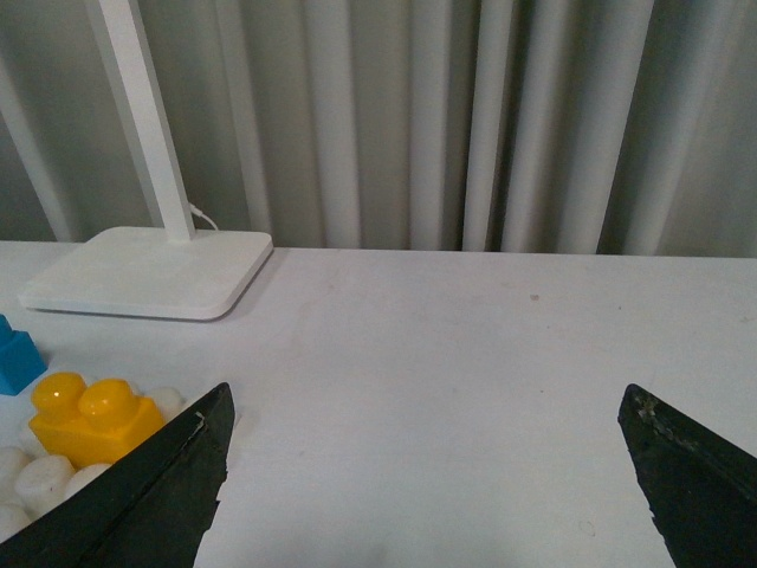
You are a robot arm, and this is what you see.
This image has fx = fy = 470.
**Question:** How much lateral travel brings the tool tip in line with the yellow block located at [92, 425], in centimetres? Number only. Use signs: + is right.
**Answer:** -16.4

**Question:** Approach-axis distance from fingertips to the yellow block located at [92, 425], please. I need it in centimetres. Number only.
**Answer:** 10.7

